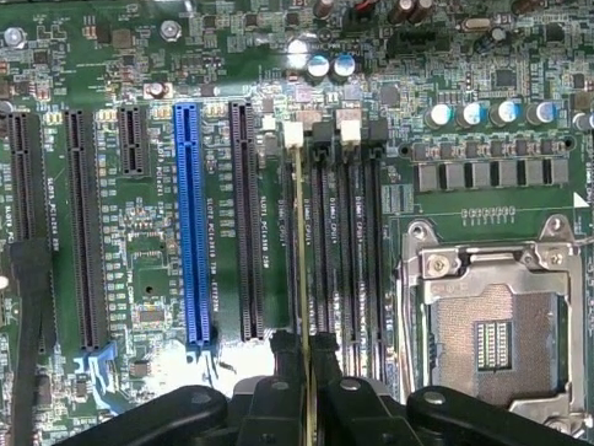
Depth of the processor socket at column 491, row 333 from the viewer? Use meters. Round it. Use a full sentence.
The processor socket at column 491, row 333 sits 0.20 m from the camera.

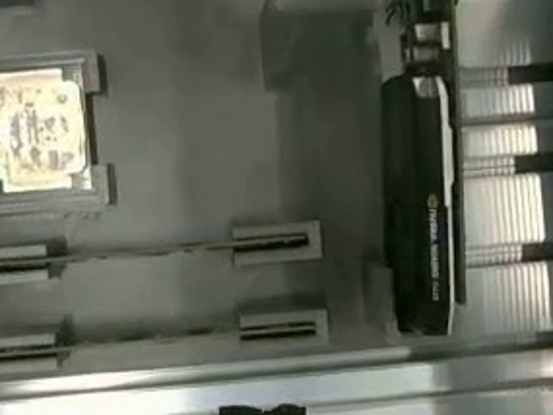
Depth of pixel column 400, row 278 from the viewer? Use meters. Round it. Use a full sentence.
Pixel column 400, row 278 sits 0.29 m from the camera.

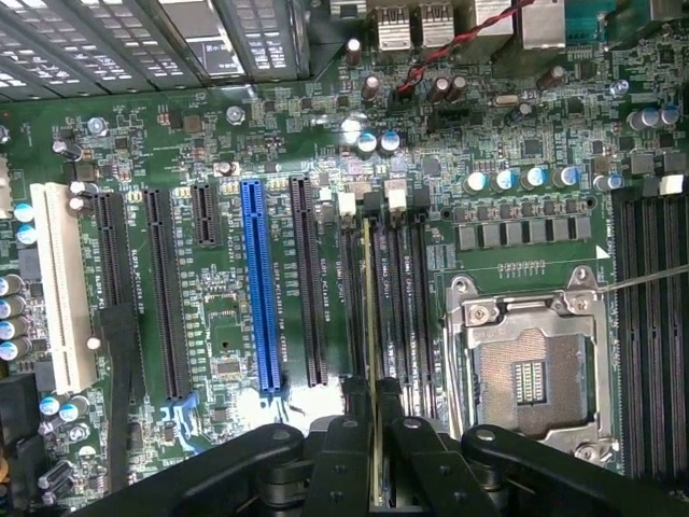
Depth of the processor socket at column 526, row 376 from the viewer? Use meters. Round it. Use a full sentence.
The processor socket at column 526, row 376 sits 0.19 m from the camera.

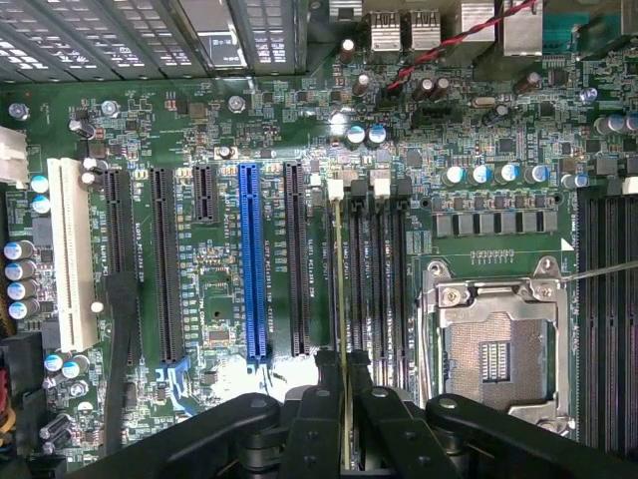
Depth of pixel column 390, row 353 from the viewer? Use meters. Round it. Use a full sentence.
Pixel column 390, row 353 sits 0.19 m from the camera.

